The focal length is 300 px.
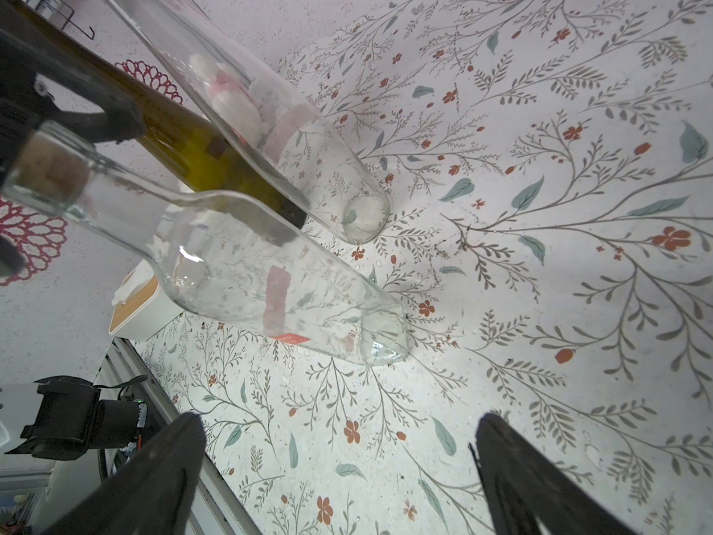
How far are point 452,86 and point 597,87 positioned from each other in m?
0.145

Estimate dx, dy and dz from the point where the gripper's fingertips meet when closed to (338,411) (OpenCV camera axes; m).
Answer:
(-0.013, 0.082, 0.197)

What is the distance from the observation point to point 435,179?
328 millimetres

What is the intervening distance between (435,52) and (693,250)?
346 mm

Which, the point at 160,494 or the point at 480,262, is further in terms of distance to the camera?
the point at 480,262

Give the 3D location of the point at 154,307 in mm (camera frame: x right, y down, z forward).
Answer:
(-362, 67, 514)

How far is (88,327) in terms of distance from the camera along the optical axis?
0.660 meters

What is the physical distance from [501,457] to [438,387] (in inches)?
6.80

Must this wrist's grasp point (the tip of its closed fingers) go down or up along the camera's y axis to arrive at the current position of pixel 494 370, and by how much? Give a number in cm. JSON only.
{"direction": "down", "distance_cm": 2.3}

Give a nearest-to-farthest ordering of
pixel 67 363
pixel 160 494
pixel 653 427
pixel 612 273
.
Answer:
pixel 160 494, pixel 653 427, pixel 612 273, pixel 67 363

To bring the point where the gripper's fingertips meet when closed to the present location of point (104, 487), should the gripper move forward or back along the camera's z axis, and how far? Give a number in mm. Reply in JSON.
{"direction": "back", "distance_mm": 33}

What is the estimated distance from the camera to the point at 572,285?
0.739 ft

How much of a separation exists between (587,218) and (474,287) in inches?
3.65

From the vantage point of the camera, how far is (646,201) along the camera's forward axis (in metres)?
0.219

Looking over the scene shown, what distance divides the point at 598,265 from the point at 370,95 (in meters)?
0.368

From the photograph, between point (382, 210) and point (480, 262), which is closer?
point (480, 262)

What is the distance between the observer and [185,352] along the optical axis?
1.607 ft

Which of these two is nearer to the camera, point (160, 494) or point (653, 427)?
point (160, 494)

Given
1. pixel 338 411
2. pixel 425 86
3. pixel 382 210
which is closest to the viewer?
pixel 338 411

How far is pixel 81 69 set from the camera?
5.50 inches

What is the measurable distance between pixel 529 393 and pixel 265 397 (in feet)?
0.900

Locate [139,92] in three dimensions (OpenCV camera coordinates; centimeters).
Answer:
(-21.0, -15.8, 27.3)

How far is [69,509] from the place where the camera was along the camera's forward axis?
0.532m

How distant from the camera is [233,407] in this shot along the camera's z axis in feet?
1.242

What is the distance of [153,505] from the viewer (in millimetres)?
73

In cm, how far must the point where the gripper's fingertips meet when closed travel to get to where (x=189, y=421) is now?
4.6

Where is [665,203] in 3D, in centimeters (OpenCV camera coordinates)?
(20.7, -4.0, 21.3)
